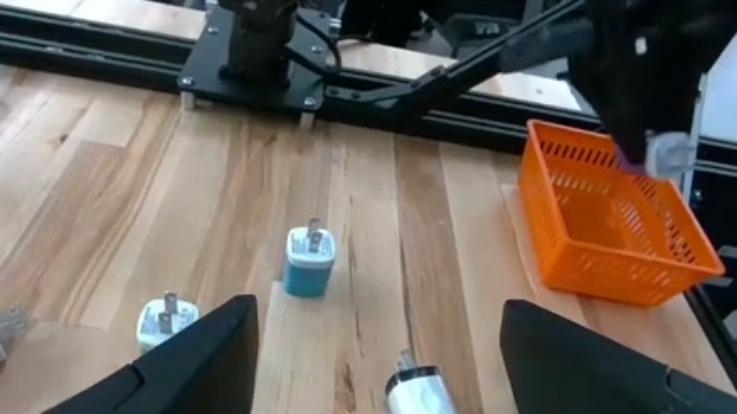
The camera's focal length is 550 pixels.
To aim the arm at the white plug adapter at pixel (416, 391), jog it 3.3 centimeters to the right and 11.6 centimeters down.
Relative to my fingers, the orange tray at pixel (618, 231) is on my right.
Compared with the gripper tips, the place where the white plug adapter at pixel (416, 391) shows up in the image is lower.
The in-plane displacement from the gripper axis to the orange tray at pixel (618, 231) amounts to 23.3 centimeters to the right and 9.8 centimeters down.
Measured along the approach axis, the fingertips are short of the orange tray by 34.1 centimeters.
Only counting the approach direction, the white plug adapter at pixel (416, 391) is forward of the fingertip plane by 14.2 centimeters.
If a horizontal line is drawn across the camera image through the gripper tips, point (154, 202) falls above it.
